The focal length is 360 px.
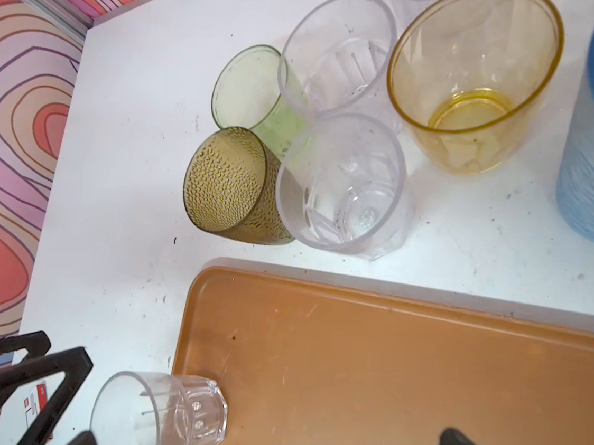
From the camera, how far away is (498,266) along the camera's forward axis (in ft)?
0.845

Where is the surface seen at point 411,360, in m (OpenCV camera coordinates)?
(0.081, 0.095, 0.261)

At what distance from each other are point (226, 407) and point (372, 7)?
32.1cm

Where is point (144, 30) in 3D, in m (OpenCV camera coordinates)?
(-0.232, -0.268, 0.530)

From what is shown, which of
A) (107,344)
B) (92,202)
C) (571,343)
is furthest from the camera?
(92,202)

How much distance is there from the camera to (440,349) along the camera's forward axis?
0.255 metres

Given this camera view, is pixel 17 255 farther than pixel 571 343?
Yes

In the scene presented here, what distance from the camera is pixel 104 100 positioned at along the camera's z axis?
53.5cm

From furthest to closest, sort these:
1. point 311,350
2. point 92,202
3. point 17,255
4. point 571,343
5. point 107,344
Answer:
1. point 17,255
2. point 92,202
3. point 107,344
4. point 311,350
5. point 571,343

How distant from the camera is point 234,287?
0.343m

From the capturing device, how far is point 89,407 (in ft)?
1.297

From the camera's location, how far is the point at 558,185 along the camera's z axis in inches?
9.01

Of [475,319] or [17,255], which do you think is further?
[17,255]

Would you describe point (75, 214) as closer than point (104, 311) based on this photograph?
No

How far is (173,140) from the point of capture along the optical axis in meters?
0.441

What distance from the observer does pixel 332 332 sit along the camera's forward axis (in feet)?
0.952

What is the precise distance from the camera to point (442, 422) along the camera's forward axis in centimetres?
24.3

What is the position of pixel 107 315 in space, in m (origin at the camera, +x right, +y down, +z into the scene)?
(-0.241, 0.111, 0.420)

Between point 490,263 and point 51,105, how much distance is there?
27.88 inches

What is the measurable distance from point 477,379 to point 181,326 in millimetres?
261

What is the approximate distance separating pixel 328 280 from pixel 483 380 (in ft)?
0.419

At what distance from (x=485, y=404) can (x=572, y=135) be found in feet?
0.522

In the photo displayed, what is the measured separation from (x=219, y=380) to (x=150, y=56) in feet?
1.413
